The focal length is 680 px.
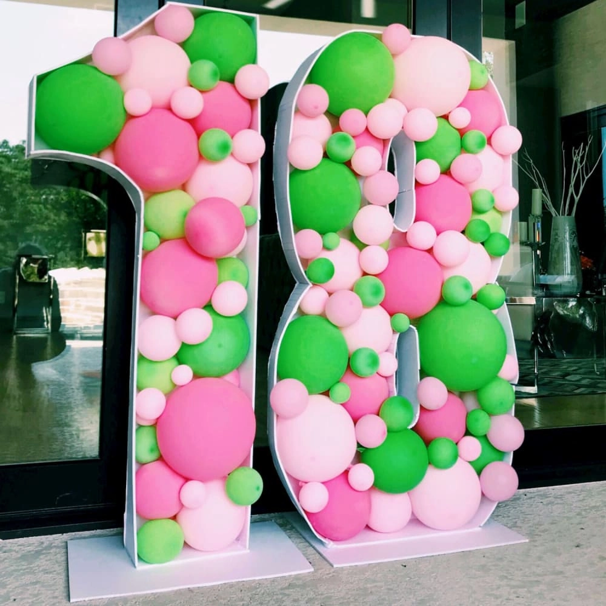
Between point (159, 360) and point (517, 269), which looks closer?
point (159, 360)

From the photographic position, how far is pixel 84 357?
1.84 meters

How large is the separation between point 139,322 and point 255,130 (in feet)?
1.75

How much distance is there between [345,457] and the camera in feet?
5.36

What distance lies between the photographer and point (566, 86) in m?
2.59

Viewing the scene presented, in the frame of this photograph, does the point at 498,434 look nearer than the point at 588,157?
Yes

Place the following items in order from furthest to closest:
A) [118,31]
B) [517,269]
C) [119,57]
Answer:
[517,269] → [118,31] → [119,57]

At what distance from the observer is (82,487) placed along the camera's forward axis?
5.96 ft

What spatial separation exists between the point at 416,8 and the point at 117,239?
1.10m

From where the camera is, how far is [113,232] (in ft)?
5.96

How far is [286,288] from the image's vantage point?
6.79ft

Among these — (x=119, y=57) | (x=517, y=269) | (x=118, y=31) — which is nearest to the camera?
(x=119, y=57)

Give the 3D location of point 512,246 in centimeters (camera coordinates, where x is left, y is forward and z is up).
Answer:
(-75, 242, 20)

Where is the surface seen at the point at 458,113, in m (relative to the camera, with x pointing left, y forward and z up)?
(-0.41, 1.79, 0.50)

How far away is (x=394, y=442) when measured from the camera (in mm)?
1695

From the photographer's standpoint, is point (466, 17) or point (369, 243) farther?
point (466, 17)

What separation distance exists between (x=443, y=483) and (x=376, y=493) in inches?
7.0

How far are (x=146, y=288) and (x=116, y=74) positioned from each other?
47 cm

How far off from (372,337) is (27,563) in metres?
0.97

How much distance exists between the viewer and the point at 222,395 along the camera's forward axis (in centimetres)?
154

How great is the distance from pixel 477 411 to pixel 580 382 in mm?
972

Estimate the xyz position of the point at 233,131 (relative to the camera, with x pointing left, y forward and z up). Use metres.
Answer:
(0.16, 1.60, 0.41)

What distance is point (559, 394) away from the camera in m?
2.52
